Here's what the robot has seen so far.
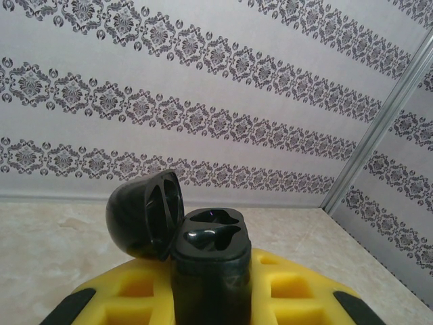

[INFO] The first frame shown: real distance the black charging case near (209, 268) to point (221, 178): 0.626 m
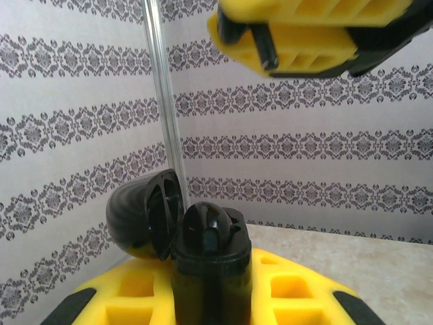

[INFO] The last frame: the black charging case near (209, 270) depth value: 0.059 m
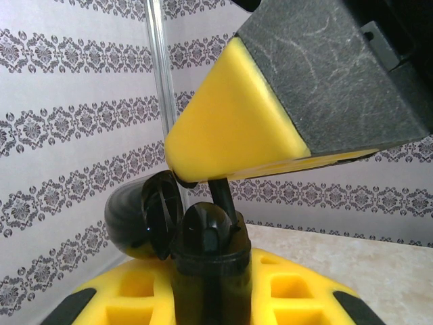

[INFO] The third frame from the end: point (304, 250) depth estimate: 0.640 m
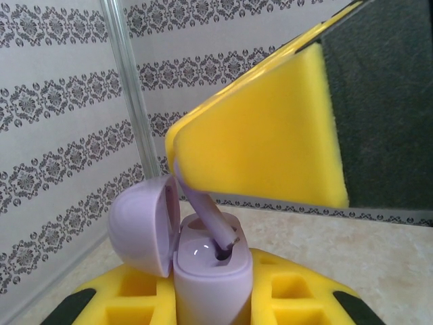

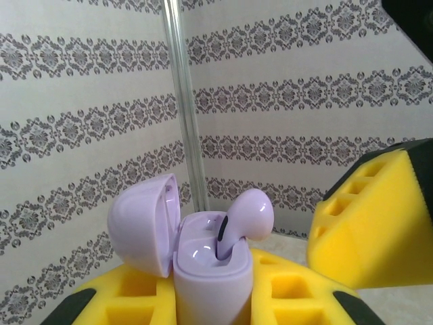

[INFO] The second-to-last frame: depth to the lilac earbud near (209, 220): 0.076 m
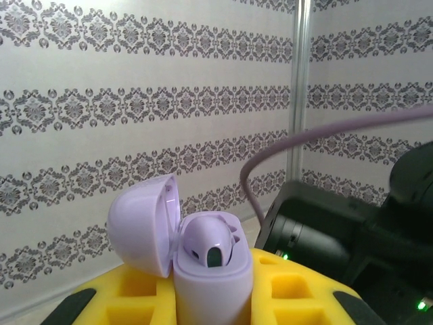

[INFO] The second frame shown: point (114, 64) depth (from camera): 0.659 m
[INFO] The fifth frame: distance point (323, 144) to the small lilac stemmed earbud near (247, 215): 0.597 m
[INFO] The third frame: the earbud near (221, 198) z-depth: 0.084 m
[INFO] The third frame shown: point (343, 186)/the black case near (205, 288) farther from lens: point (343, 186)
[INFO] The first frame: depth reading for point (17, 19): 0.377 m
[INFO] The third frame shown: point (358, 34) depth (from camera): 0.064 m
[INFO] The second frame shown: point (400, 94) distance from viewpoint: 0.564 m
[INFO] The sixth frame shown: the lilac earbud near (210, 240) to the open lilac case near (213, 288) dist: 0.010 m
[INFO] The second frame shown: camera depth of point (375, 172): 0.632 m
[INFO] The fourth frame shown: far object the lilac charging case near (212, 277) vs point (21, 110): point (21, 110)
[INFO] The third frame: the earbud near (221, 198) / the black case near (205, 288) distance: 0.030 m
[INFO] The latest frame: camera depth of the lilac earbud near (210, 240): 0.062 m
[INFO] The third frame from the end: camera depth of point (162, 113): 0.745 m
